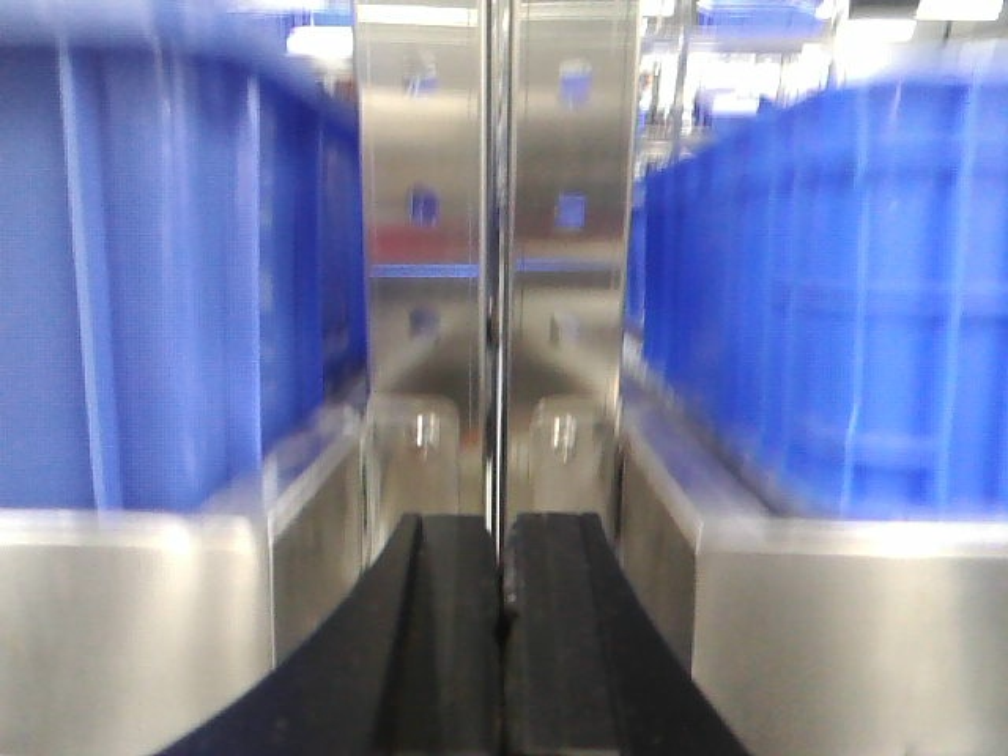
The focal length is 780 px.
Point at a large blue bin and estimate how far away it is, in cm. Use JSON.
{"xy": [844, 232], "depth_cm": 25.9}
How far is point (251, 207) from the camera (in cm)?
26.7
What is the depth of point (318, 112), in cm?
29.2
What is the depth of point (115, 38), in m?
0.211
